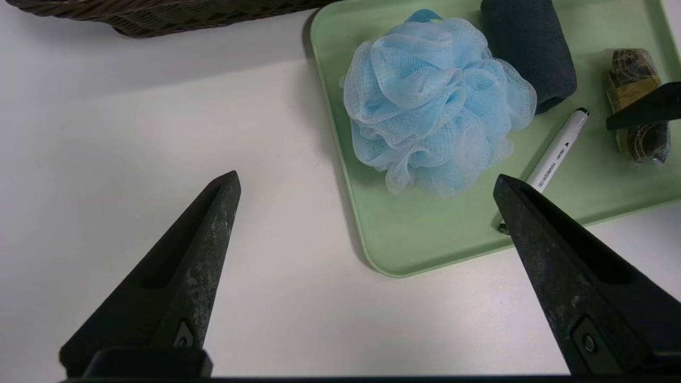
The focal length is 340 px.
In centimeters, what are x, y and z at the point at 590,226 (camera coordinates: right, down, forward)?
(25.4, 3.4, 34.5)

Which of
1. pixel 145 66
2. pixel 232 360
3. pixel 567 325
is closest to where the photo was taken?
pixel 567 325

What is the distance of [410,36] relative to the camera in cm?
23.5

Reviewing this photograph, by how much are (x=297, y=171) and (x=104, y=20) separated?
193 millimetres

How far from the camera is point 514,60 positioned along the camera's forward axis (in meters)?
0.321

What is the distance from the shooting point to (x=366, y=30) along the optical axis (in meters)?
0.342

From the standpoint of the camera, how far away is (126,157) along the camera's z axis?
30.8 centimetres

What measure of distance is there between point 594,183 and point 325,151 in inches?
10.91

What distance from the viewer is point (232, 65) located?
327mm

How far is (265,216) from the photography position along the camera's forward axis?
1.030 ft

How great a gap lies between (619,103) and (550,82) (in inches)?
4.04

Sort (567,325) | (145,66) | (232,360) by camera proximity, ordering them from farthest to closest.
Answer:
(145,66) → (232,360) → (567,325)

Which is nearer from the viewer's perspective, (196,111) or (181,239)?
(181,239)

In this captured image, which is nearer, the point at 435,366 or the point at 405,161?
the point at 405,161

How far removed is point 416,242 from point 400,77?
0.512 ft

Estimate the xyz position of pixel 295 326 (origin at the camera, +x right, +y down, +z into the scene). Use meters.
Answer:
(-0.040, 0.119, 0.305)

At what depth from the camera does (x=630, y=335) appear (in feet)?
0.210

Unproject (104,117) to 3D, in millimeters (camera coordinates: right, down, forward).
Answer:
(-214, -70, 310)

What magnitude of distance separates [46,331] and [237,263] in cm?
16.5

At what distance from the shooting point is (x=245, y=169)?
0.317m

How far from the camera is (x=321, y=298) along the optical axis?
0.311 metres

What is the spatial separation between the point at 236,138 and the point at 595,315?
29.9 cm

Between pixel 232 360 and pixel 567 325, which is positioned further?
pixel 232 360
